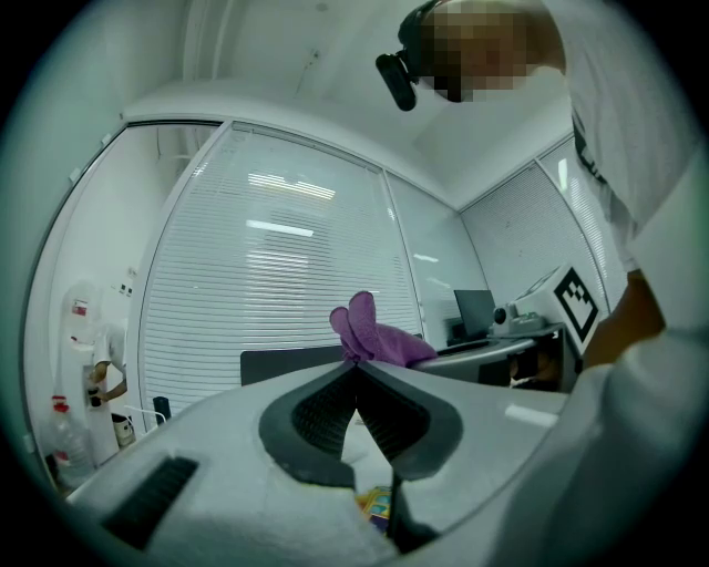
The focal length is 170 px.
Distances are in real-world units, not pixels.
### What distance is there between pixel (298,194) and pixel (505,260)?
approx. 2100 mm

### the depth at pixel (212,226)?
approx. 537 mm

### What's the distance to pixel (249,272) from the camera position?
approx. 569 mm

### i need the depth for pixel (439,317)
approx. 1012 mm

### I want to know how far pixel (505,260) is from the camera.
approx. 1474 mm

